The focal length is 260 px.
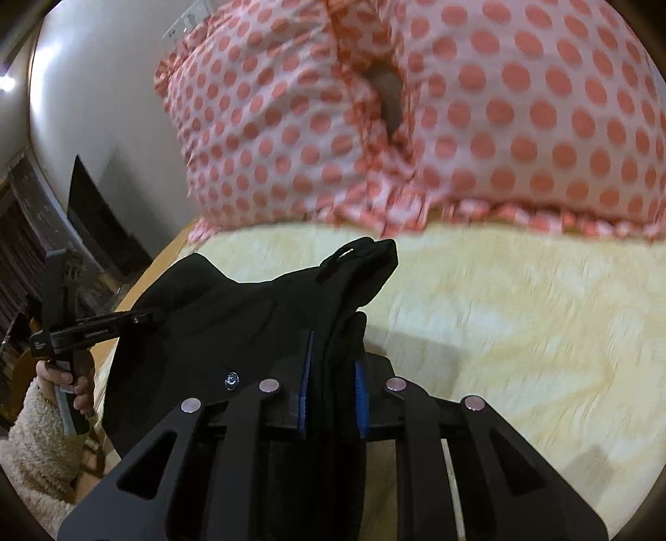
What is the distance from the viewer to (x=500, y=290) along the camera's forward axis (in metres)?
0.187

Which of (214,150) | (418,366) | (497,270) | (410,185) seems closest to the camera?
(418,366)

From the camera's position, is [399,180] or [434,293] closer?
[434,293]

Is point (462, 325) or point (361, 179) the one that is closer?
point (462, 325)

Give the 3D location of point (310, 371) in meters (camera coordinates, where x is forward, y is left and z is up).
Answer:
(0.089, 0.008, -0.036)

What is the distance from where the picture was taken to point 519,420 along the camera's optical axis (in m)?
0.114

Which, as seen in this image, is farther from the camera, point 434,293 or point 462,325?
point 434,293

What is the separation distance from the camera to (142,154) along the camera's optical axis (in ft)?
1.933

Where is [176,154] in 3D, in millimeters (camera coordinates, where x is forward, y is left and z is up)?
(563, 436, 332)

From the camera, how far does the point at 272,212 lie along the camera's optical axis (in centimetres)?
41.4

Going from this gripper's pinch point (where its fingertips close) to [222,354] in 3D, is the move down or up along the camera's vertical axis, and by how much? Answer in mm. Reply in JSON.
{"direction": "down", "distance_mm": 37}

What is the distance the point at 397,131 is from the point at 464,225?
0.571ft

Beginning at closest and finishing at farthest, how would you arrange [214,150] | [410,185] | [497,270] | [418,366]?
[418,366] → [497,270] → [410,185] → [214,150]

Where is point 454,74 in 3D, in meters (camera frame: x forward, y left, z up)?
(0.178, -0.123, 0.201)

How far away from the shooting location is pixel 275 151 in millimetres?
348

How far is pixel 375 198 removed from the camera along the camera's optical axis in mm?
311

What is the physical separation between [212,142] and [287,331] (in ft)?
1.231

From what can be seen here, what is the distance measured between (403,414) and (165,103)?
68.5cm

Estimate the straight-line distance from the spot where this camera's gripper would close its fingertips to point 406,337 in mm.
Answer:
89

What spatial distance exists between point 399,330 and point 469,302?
0.065m

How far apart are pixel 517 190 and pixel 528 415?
0.728ft

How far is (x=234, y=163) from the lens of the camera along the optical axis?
385 mm

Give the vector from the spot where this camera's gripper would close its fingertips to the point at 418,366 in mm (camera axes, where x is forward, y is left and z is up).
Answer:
(45, -62, -33)

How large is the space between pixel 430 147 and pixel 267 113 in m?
0.235

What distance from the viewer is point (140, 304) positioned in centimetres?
21.0

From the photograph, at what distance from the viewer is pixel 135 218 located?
862 millimetres

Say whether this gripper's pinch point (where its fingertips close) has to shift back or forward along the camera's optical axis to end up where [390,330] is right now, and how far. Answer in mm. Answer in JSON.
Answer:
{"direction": "forward", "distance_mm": 76}
